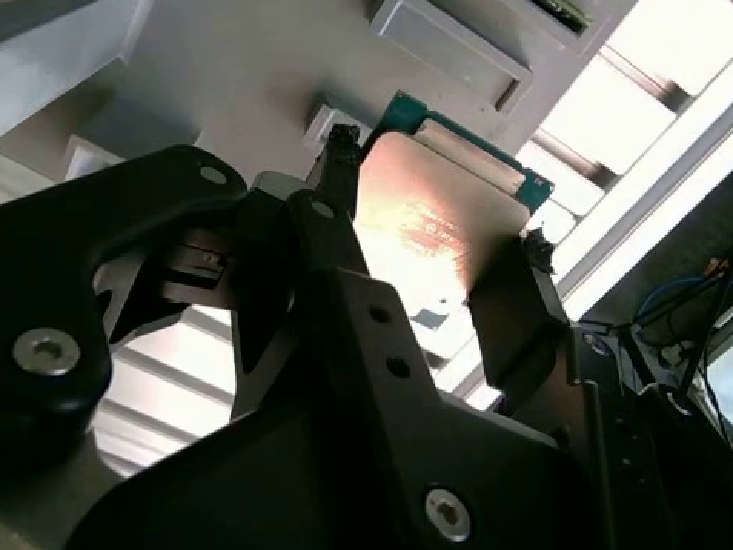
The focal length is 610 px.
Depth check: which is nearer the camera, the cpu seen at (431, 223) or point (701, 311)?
cpu seen at (431, 223)
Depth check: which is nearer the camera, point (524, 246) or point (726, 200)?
point (524, 246)
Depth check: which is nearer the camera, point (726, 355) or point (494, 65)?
point (494, 65)
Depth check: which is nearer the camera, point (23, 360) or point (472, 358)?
point (23, 360)
